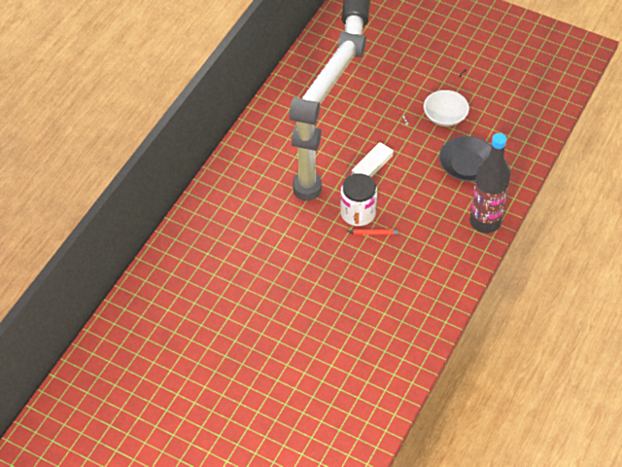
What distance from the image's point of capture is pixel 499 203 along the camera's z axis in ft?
9.908

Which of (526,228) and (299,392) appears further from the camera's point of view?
(526,228)

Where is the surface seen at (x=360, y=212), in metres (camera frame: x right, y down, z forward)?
(0.114, -0.049, 3.072)

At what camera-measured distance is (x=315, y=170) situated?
122.77 inches

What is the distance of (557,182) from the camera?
4.223 metres

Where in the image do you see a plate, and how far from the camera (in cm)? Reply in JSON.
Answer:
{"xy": [464, 157], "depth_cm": 323.7}

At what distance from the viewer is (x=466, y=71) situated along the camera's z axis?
340.9 centimetres

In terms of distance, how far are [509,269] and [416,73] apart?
0.878m

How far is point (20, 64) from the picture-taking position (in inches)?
178.63

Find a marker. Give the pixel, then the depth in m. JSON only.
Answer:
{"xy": [374, 232], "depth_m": 3.098}

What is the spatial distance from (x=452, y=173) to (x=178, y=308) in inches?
29.33

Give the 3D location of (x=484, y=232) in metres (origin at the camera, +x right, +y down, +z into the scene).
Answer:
(0.408, -0.003, 3.103)

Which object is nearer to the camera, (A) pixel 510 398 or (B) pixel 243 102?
(B) pixel 243 102

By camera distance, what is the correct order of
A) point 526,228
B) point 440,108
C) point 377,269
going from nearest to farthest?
point 377,269 < point 440,108 < point 526,228

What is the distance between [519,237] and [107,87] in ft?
4.862

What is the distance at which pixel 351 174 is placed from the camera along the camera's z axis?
10.100 feet

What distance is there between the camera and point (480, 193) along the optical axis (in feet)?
9.845

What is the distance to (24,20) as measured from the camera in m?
4.661

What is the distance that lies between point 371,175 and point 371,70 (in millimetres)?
351
